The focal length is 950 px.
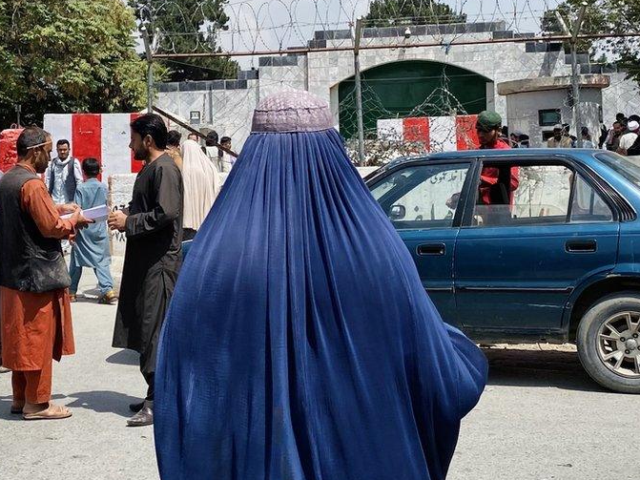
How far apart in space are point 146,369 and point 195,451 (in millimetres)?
3442

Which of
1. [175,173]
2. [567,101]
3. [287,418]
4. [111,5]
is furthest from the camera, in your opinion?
[111,5]

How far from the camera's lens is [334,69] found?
28.1 m

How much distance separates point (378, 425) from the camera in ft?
8.30

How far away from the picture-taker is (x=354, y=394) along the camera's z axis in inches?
99.1

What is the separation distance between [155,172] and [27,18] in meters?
20.9

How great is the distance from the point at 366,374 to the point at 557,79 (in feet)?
53.0

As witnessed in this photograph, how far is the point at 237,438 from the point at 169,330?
1.16ft

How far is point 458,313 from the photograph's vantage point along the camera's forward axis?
679 centimetres

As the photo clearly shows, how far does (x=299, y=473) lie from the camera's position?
8.10ft

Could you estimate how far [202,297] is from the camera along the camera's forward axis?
2.56m

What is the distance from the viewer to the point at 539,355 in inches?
318

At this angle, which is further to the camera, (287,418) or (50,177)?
(50,177)

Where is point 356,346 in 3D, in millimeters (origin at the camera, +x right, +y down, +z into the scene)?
(95, 280, 2505)

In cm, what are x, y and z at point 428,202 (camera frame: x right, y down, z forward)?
(81, -28, 710)

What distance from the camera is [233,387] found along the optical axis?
8.33 ft

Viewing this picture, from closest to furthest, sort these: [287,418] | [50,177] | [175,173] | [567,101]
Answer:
[287,418]
[175,173]
[50,177]
[567,101]

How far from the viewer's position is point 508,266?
21.8 feet

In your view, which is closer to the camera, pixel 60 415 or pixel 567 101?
pixel 60 415

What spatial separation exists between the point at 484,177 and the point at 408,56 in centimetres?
2171

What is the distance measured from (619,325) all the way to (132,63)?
2590 cm

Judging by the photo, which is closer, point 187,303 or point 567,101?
point 187,303

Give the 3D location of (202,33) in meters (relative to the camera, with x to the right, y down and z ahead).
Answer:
(-1.40, -2.47, 11.51)
